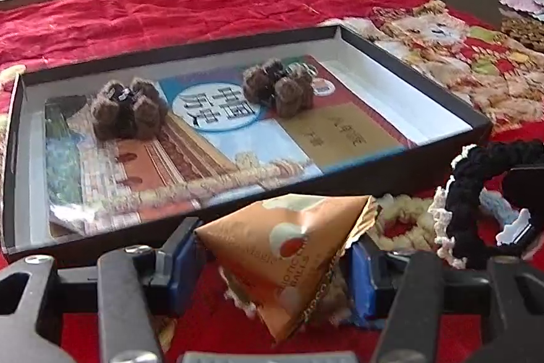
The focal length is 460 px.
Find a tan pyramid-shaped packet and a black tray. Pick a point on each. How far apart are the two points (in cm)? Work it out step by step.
Tan pyramid-shaped packet: at (280, 248), depth ≈ 13.3 cm
Black tray: at (418, 167), depth ≈ 28.7 cm
Offset in the image plane ≈ 9.2 cm
Depth offset = 28.7 − 13.3 = 15.4 cm
Distance = √(offset in the image plane² + depth offset²) = √(9.2² + 15.4²) = 17.9 cm
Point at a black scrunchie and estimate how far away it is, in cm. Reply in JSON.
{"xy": [486, 162], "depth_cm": 18.1}
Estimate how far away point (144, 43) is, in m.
0.505
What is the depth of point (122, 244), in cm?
21.1
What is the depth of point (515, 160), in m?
0.177
